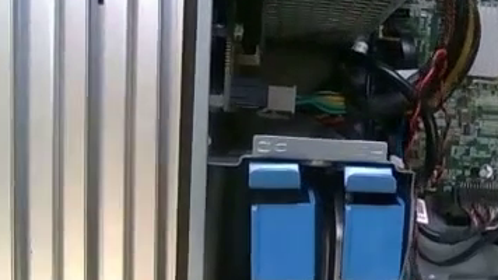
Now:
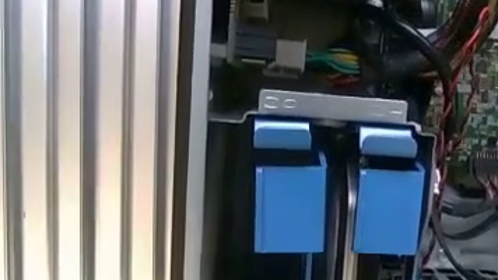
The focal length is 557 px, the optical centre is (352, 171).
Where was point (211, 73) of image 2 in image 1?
[210, 119]
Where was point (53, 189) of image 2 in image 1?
[59, 227]
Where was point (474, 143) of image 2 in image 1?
[458, 174]
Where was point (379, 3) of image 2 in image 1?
[364, 46]
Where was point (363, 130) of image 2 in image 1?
[347, 170]
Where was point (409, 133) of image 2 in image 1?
[389, 171]
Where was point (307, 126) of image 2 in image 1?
[296, 167]
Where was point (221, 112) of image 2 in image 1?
[219, 156]
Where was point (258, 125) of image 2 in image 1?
[252, 167]
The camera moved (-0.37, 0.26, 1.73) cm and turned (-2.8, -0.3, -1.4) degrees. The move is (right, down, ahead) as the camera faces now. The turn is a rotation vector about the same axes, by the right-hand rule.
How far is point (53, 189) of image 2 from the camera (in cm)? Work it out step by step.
In image 1: (59, 227)
Lens distortion: small
Without the rotation = (59, 227) rotated by (2.8, 0.3, 1.4) degrees = (63, 192)
Disparity in x = 63 − 53 = 10 px
Pixels from centre = 63 − 352 = -289 px
Depth = (focal length × move right − pixels from centre × move ahead) / disparity = (557 × (-0.37) − (-289) × 1.73) / 10 = (-206.09 − (-499.97)) / 10 = 293.88 / 10 = 29.4 cm
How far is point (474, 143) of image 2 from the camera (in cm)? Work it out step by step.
In image 1: (458, 174)
Lens distortion: small
Without the rotation = (458, 174) rotated by (2.8, 0.3, 1.4) degrees = (461, 149)
Disparity in x = 461 − 474 = -13 px
Pixels from centre = 461 − 352 = 109 px
Depth = (focal length × move right − pixels from centre × move ahead) / disparity = (557 × (-0.37) − 109 × 1.73) / (-13) = (-206.09 − 188.57) / (-13) = -394.66 / (-13) = 30.4 cm
